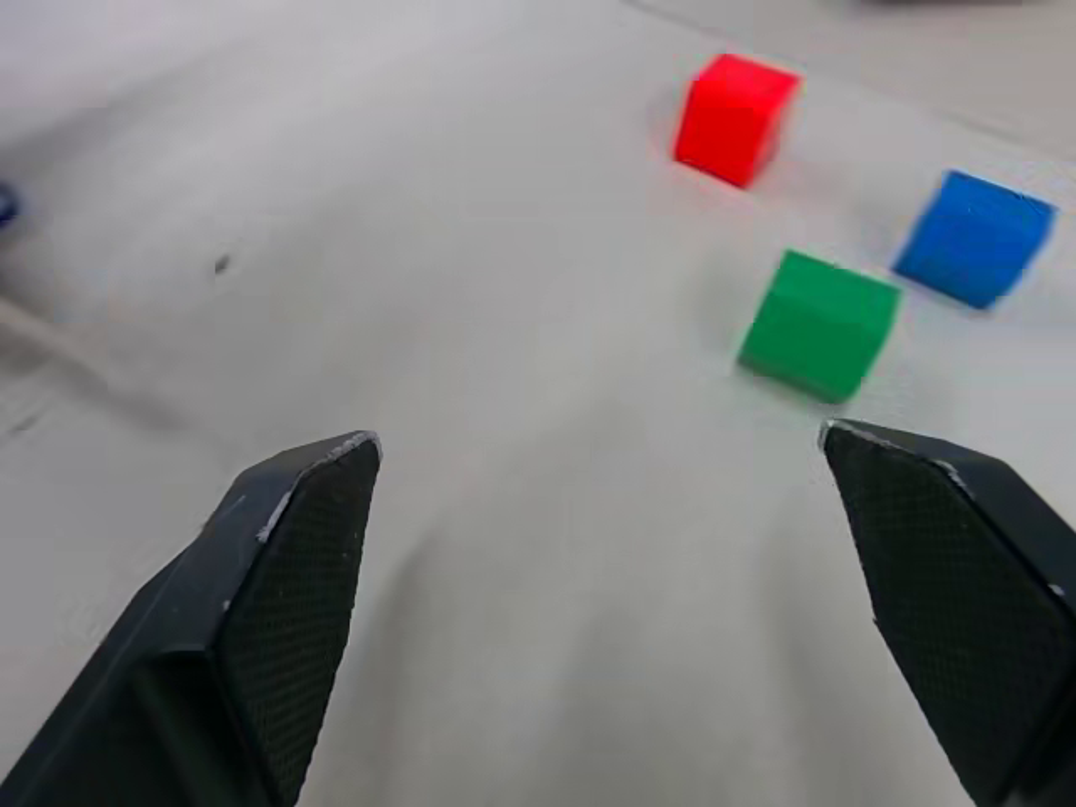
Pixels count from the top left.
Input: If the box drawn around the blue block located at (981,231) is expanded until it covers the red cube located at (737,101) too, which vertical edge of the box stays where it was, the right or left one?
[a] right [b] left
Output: a
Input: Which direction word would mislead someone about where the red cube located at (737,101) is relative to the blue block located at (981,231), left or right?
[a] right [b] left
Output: a
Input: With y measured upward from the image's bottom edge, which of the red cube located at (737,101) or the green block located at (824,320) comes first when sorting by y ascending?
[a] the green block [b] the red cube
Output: a
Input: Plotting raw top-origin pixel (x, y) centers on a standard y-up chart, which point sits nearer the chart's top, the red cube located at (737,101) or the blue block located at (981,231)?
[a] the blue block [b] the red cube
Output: a
